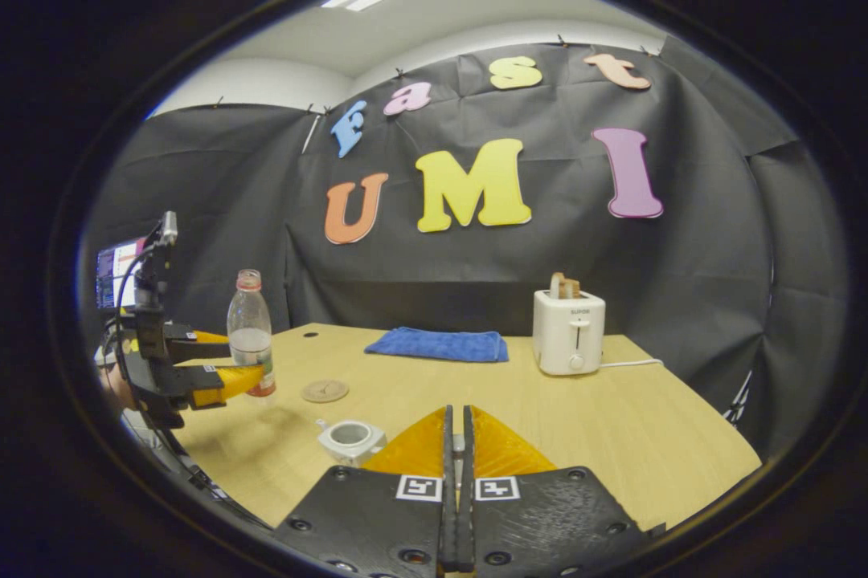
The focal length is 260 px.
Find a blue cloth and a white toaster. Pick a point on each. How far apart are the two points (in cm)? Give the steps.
Blue cloth: at (405, 342), depth ≈ 70.6 cm
White toaster: at (566, 318), depth ≈ 44.9 cm
Offset across the image ≈ 34.5 cm
Depth offset = 70.6 - 44.9 = 25.7 cm
Total distance = √(offset across the image² + depth offset²) = √(34.5² + 25.7²) = 43.0 cm
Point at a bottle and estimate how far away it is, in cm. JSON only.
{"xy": [247, 310], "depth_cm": 23.9}
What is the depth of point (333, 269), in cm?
101.9
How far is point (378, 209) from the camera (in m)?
0.897
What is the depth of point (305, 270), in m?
1.112
